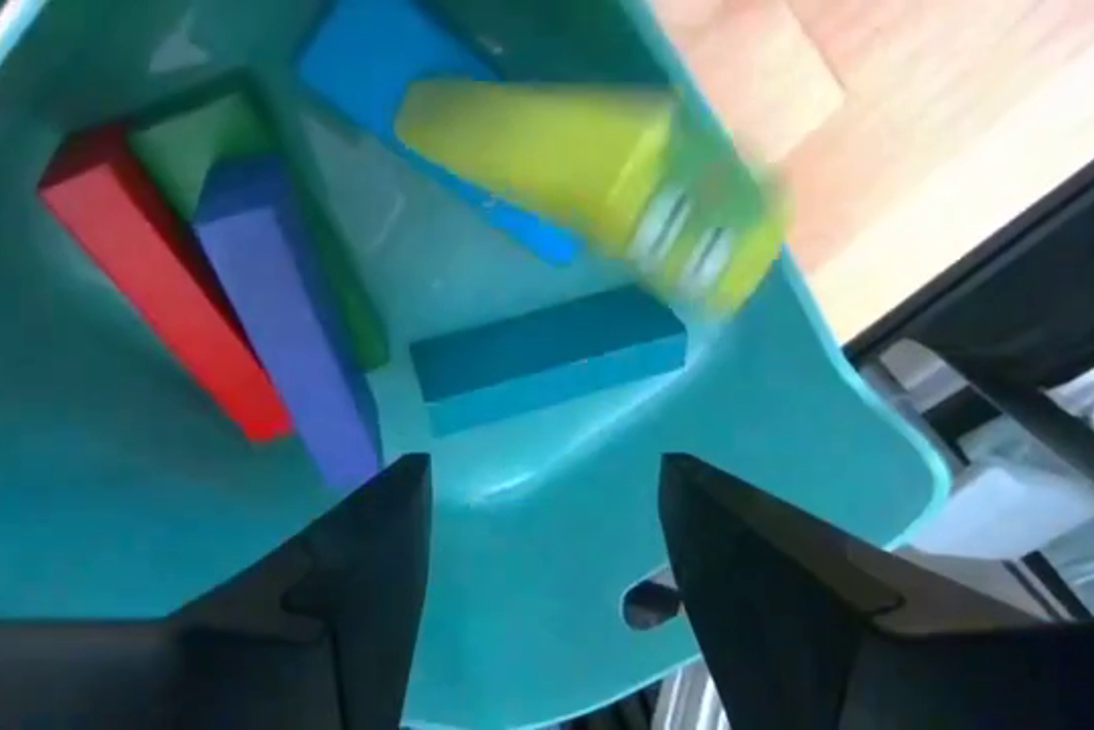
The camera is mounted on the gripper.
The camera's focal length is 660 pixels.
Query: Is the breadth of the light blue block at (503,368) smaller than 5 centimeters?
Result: yes
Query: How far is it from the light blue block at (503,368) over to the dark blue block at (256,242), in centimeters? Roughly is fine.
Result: 8 centimeters
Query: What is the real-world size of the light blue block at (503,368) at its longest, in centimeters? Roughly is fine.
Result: 7 centimeters
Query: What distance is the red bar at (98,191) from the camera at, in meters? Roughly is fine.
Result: 0.12 meters
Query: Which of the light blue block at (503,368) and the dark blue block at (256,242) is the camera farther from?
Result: the light blue block
